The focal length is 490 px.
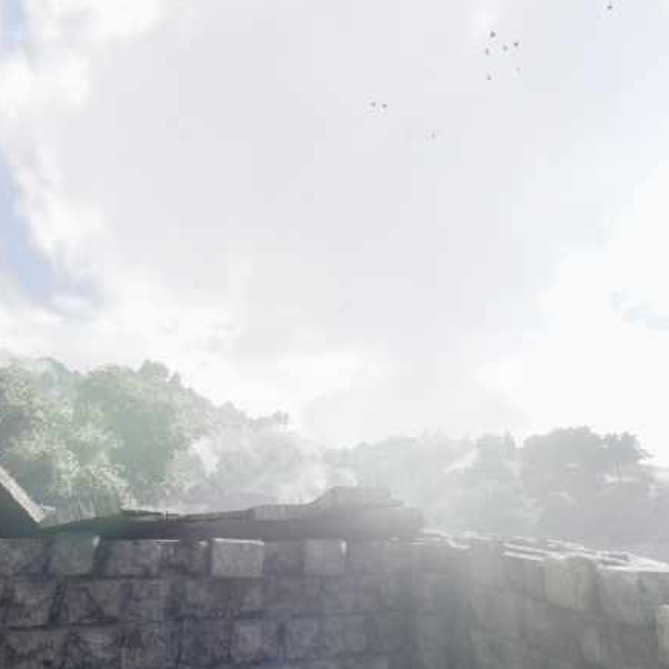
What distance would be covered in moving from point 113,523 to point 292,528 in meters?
2.06

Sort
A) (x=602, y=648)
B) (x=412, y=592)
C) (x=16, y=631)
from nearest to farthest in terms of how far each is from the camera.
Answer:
(x=602, y=648)
(x=16, y=631)
(x=412, y=592)

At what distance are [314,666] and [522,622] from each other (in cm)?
213

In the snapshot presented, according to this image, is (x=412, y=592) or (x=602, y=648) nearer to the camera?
(x=602, y=648)

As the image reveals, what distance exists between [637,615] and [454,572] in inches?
89.8

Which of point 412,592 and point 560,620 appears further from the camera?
point 412,592

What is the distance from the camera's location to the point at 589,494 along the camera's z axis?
68499 millimetres

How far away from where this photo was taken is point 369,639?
199 inches

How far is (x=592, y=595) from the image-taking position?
12.0 feet

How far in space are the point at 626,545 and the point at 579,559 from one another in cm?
7174

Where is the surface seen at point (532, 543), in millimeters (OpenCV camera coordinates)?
(2569, 2770, 6243)

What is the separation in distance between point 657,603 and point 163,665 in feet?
13.6

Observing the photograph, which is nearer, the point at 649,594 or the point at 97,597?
the point at 649,594

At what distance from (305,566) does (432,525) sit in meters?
63.9

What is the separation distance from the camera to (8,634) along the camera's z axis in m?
3.87

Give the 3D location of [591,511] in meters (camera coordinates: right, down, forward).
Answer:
(35.57, 25.17, 67.61)

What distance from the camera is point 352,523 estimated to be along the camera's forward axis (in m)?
5.98

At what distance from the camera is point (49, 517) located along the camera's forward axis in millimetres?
3963

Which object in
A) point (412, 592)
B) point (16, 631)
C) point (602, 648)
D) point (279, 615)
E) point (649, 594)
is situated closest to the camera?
point (649, 594)

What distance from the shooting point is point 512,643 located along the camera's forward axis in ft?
14.2

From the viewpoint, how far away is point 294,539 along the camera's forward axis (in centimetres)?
549

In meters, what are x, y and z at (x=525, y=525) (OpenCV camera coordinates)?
(23.40, 23.99, 59.40)

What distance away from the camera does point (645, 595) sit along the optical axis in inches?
130
